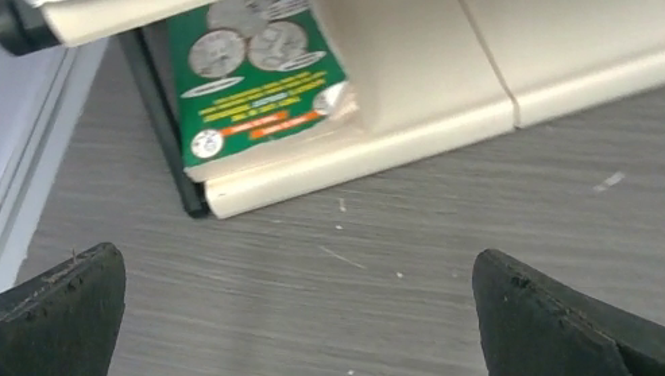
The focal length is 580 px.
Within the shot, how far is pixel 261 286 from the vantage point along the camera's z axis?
41.1 cm

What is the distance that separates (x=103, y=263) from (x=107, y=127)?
0.39 metres

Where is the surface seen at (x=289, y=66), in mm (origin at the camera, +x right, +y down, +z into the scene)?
(-32, -89, 425)

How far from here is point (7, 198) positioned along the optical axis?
1.559ft

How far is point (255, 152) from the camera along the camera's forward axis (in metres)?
0.40

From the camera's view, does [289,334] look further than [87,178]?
No

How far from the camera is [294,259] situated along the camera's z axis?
0.42 metres

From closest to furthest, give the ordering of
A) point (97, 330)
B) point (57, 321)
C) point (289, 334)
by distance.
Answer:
point (57, 321), point (97, 330), point (289, 334)

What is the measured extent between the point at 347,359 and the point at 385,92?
0.636 ft

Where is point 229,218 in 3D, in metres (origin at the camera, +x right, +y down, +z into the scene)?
(-0.078, 0.023, 0.437)

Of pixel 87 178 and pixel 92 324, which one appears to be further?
pixel 87 178

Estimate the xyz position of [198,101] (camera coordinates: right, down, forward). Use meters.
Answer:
(-0.099, -0.064, 0.426)

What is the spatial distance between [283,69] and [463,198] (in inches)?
6.28

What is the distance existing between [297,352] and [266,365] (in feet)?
0.07

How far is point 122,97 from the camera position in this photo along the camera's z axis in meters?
0.50

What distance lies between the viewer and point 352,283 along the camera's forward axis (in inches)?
15.90

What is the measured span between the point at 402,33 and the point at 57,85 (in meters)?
0.31

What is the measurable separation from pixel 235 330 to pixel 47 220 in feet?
0.61

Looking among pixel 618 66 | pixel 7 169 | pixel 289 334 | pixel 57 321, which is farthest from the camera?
pixel 7 169

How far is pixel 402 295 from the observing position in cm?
39.6

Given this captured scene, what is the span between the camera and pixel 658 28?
42.9 centimetres

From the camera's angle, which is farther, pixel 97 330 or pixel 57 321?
pixel 97 330

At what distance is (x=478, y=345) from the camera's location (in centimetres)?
37.6
